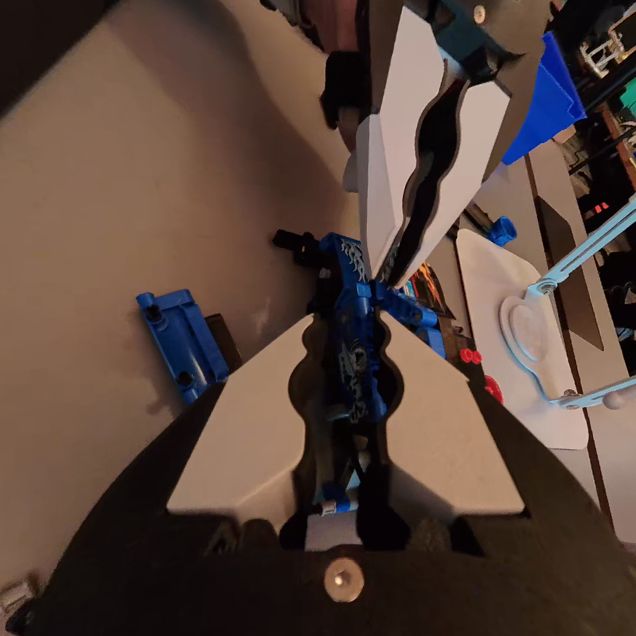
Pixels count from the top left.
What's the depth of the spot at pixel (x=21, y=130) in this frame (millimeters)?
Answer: 181
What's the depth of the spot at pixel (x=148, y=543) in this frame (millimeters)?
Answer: 57
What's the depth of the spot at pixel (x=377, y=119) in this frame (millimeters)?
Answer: 140
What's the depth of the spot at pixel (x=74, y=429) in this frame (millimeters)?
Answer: 139
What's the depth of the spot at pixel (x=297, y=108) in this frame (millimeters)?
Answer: 300
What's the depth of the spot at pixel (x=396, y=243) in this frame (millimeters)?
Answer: 151
